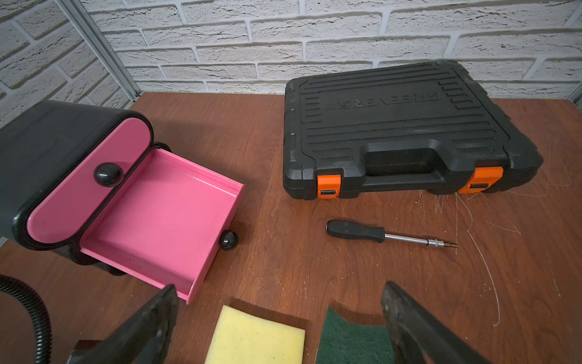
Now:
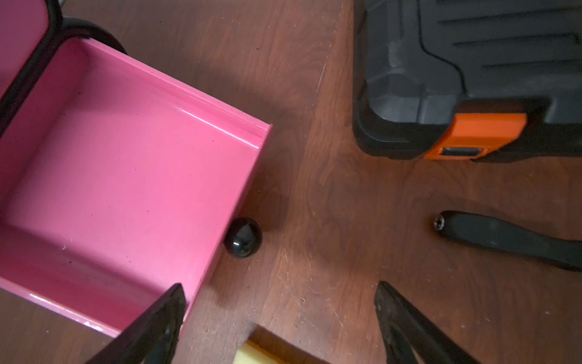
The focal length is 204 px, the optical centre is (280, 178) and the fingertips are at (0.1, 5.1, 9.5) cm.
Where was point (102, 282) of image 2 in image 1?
[147, 269]
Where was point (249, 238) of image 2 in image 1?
[232, 238]
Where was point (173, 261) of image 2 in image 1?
[187, 257]
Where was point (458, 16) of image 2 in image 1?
[314, 141]
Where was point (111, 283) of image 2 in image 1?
[152, 270]
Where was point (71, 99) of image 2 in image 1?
[140, 175]
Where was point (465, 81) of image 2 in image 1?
[316, 164]
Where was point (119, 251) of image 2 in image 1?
[157, 252]
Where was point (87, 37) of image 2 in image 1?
[159, 148]
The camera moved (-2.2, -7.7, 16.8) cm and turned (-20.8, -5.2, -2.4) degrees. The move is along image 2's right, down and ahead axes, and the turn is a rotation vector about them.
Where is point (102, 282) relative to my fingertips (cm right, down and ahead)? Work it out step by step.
Same point in image 1: (147, 269)
Lens distortion: small
Corrected for the turn = (147, 269) rotated by (20.8, 5.2, 2.4) degrees = (179, 183)
Shift in y = 183 − 282 = -99 px
Pixels from centre = 183 − 178 = 5 px
Depth = (focal length × move down − pixels from centre × move ahead) ÷ shift = (204 × (-7.7) − 5 × 16.8) ÷ (-99) = (-1570.8 − 84) ÷ (-99) = -1654.8 ÷ (-99) = 16.7 cm
Right of the camera ≈ -14.5 cm
Down from the camera ≈ 7.9 cm
Offset = (right, down, depth) − fingertips = (-14.5, 7.9, 16.7) − (0.1, 5.1, 9.5) = (-14.6, 2.8, 7.2) cm
Would the fingertips close on that exact spot? no
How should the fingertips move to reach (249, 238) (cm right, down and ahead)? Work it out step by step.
Same point in image 1: (232, 238)
Lens distortion: small
Corrected for the turn = (232, 238) rotated by (20.8, 5.2, 2.4) degrees = (252, 160)
Shift in y = 160 − 238 = -78 px
Pixels from centre = 160 − 178 = -18 px
Depth = (focal length × move down − pixels from centre × move ahead) ÷ shift = (204 × (-7.7) − (-18) × 16.8) ÷ (-78) = (-1570.8 − (-302.4)) ÷ (-78) = -1268.4 ÷ (-78) = 16.3 cm
Right of the camera ≈ -2.5 cm
Down from the camera ≈ 4.4 cm
Offset = (right, down, depth) − fingertips = (-2.5, 4.4, 16.3) − (0.1, 5.1, 9.5) = (-2.6, -0.7, 6.8) cm
Would the fingertips close on that exact spot? no
